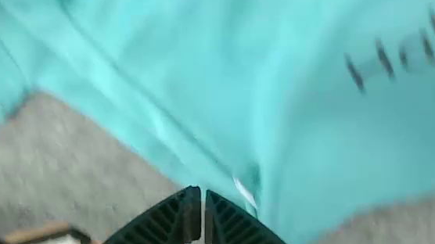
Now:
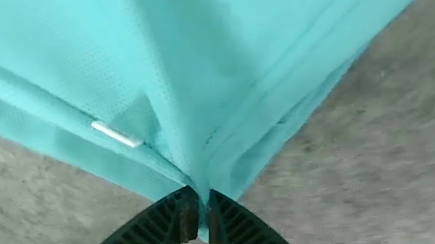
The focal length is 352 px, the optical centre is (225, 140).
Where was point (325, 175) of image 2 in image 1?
[362, 232]
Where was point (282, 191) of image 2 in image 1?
[329, 236]
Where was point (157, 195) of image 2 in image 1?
hidden
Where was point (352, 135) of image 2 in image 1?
[391, 212]
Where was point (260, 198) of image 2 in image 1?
[312, 237]
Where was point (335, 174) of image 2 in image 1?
[370, 233]
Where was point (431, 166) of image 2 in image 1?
[433, 242]
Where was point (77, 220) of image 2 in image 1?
hidden
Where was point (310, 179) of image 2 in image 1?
[351, 233]
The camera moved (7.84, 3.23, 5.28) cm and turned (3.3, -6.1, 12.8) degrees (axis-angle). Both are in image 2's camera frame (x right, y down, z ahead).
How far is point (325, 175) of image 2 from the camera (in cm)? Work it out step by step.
In image 1: (362, 232)
Lens distortion: small
With the camera's turn undone = (362, 232) rotated by (-3.3, 6.1, -12.8) degrees = (430, 220)
Parallax in x = 430 - 325 = 105 px
Pixels from centre = 430 - 225 = 205 px
Depth = (focal length * move right - pixels from centre * move ahead) / parallax = (352 * 7.84 - 205 * 5.28) / 105 = (2759.68 - 1082.4) / 105 = 1677.28 / 105 = 16.0 cm
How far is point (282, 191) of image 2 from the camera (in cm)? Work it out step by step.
In image 1: (329, 236)
Lens distortion: small
With the camera's turn undone = (329, 236) rotated by (-3.3, 6.1, -12.8) degrees = (396, 231)
Parallax in x = 396 - 282 = 114 px
Pixels from centre = 396 - 225 = 171 px
Depth = (focal length * move right - pixels from centre * move ahead) / parallax = (352 * 7.84 - 171 * 5.28) / 114 = (2759.68 - 902.88) / 114 = 1856.8 / 114 = 16.3 cm
